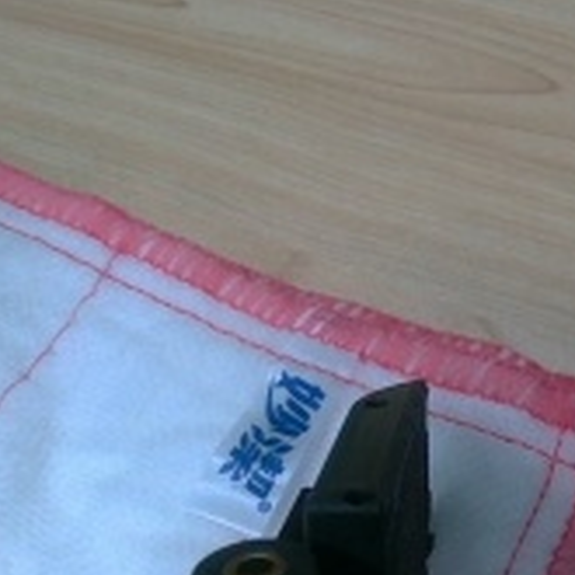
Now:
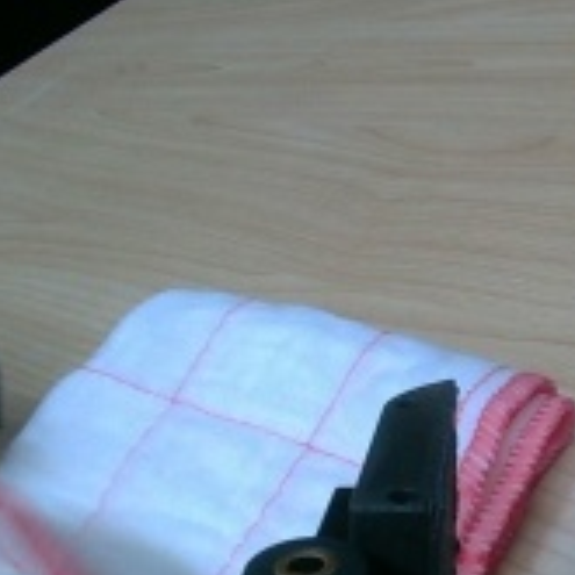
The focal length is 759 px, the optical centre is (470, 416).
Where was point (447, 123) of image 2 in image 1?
[114, 166]
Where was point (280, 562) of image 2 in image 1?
on the gripper
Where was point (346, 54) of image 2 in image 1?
out of view
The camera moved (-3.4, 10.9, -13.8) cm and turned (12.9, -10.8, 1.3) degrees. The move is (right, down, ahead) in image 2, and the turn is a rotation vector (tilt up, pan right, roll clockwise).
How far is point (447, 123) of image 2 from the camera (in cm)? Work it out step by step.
Same point in image 1: (114, 166)
Lens distortion: small
Without the rotation = (114, 166) rotated by (-12.9, 10.8, -1.3) degrees = (285, 361)
Shift in y = 361 − 123 = 238 px
Pixels from centre = 361 − 416 = -55 px
Depth = (focal length × move down − pixels from centre × move ahead) ÷ shift = (759 × 10.9 − (-55) × (-13.8)) ÷ 238 = (8273.1 − 759) ÷ 238 = 7514.1 ÷ 238 = 31.6 cm
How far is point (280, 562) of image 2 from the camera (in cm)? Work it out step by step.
Same point in image 1: it moves with the camera, so can't triangulate
Depth ≈ 7.1 cm
